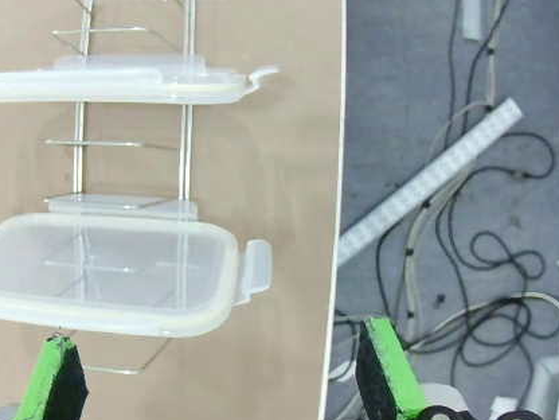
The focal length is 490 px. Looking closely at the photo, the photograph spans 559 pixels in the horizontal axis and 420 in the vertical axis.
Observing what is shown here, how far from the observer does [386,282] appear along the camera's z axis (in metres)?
1.310

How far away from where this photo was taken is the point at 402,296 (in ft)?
4.308

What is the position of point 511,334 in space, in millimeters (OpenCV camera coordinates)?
(700, 359, 1325)

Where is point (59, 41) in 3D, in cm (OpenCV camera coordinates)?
(-18.4, -14.7, 37.2)

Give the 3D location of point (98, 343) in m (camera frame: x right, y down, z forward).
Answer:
(-0.157, 0.117, 0.398)

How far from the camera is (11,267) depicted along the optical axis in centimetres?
27.8

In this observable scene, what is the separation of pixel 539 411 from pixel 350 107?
1132 mm

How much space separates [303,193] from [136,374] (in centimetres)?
21.3

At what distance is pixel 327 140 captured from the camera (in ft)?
1.256

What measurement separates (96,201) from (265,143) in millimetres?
146

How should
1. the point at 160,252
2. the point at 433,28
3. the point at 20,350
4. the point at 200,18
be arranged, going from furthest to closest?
the point at 433,28
the point at 20,350
the point at 200,18
the point at 160,252

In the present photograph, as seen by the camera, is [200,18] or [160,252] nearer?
[160,252]

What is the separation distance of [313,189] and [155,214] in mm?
127

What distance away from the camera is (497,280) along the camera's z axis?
130.7 centimetres

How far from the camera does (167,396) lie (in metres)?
0.404

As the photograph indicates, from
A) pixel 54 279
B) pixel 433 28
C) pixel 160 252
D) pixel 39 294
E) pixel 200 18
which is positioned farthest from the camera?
pixel 433 28

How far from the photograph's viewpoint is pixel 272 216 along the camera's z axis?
389 millimetres

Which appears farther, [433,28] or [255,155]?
[433,28]

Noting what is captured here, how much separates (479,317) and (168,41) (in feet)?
4.056

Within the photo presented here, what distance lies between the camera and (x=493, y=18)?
1.235 metres

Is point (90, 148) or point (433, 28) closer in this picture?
point (90, 148)

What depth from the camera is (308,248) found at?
391 mm

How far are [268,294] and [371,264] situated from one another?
0.950 m
